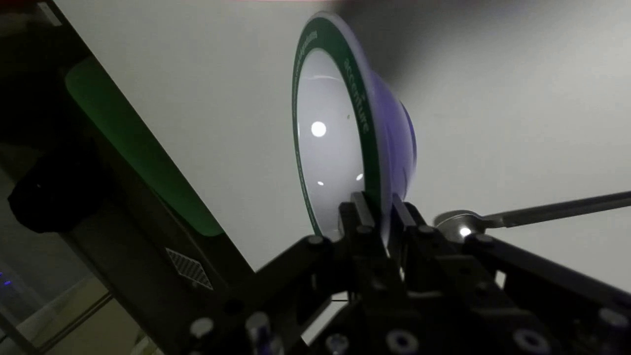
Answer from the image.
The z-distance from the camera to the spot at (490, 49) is 0.3 meters.
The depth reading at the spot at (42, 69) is 1.5 meters.
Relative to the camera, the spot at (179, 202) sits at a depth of 0.7 meters.
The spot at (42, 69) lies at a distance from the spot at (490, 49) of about 1.8 meters.
